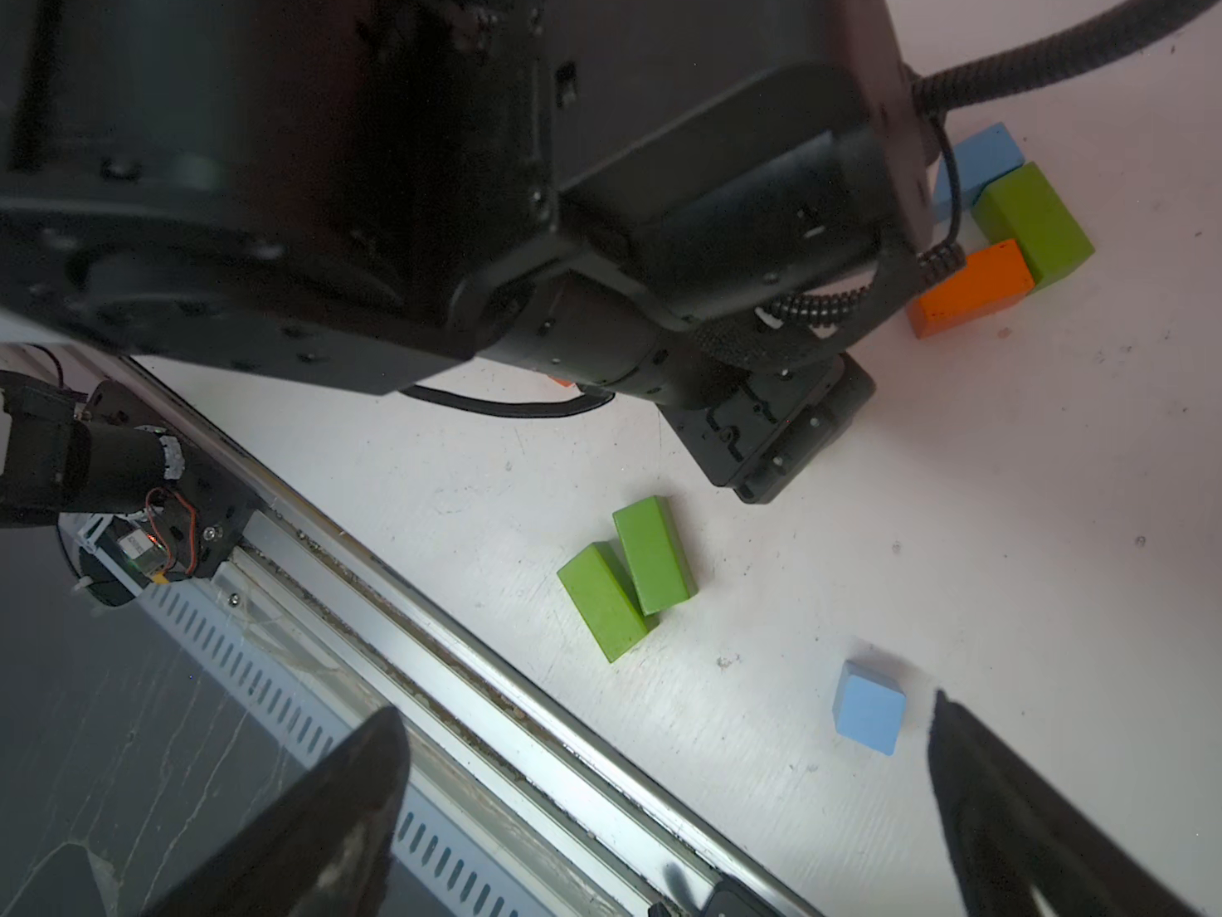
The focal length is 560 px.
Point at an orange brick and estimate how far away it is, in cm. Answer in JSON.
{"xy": [990, 285], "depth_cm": 32.1}
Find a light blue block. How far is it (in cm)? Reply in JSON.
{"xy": [869, 704], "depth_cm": 29.9}
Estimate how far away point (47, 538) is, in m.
0.464
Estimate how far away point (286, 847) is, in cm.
6.7
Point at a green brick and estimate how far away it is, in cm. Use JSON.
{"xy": [1018, 209], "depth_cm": 32.5}
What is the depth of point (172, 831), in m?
0.394
